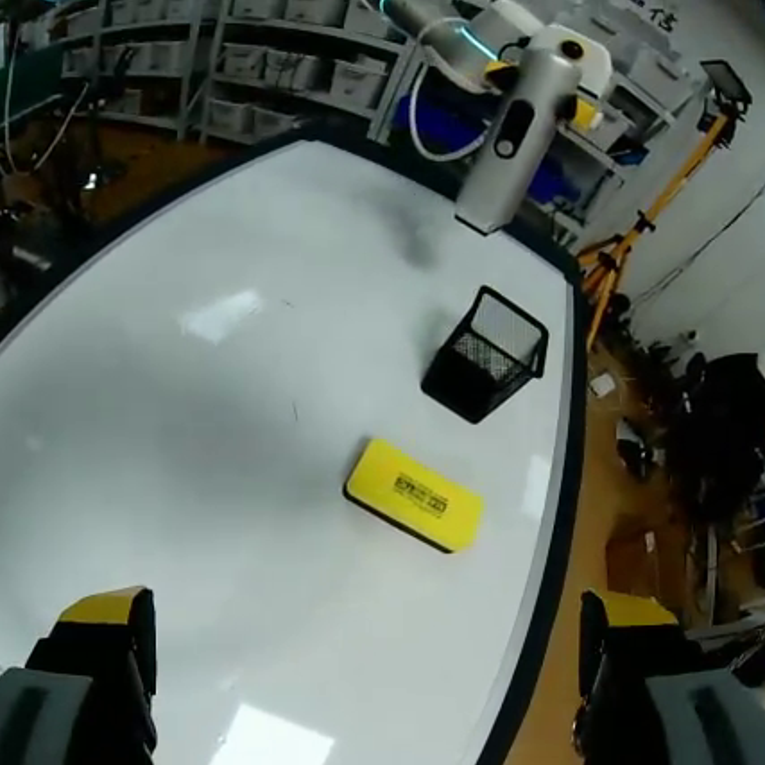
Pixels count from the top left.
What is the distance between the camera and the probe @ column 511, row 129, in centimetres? Around 20.9 centimetres
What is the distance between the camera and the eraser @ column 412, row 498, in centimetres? Around 28.5 centimetres
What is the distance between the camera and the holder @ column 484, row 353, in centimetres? Around 30.2 centimetres
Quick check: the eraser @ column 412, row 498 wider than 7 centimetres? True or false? False
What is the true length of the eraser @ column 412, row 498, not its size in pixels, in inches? Around 4.4 inches
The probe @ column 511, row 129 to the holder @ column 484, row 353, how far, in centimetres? Around 19.5 centimetres
